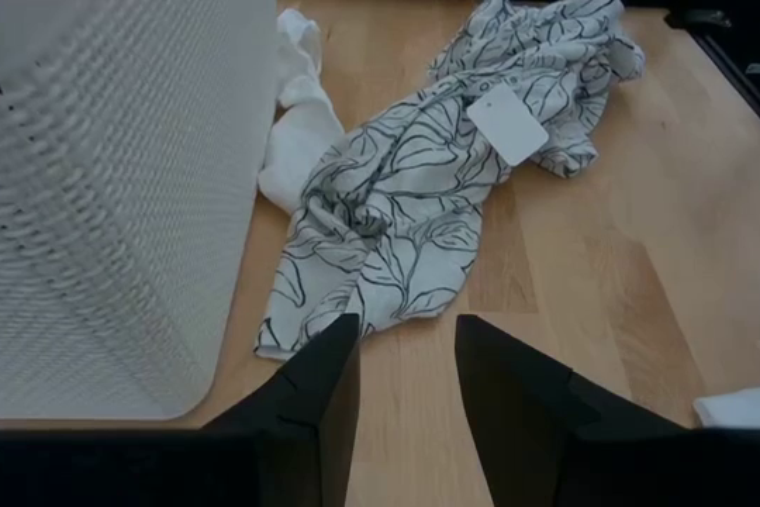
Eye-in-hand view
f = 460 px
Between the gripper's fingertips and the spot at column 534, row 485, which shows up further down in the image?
The spot at column 534, row 485.

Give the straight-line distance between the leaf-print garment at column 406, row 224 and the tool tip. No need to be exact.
7 inches.

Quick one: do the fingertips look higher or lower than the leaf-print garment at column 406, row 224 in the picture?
Lower.

